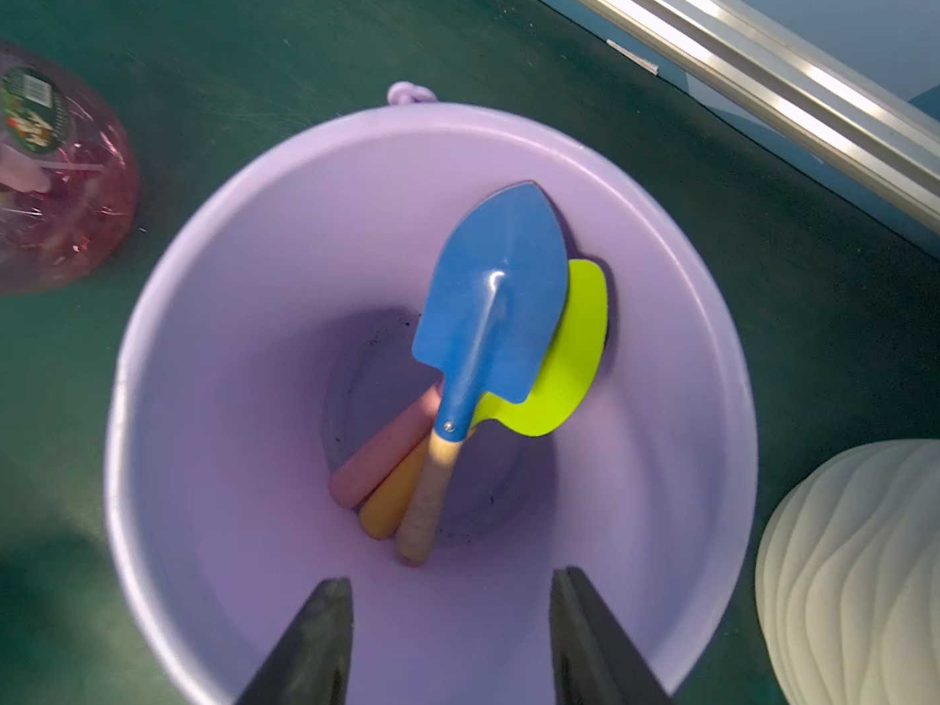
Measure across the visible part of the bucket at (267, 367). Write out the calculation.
Actual size: about 20.9 cm
Edges: (108, 435), (755, 443)
Apparent size = sqrt((755 - 108)^2 + (443 - 435)^2) = 647 px
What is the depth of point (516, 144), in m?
0.16
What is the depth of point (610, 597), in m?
0.17
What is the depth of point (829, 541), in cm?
25.0
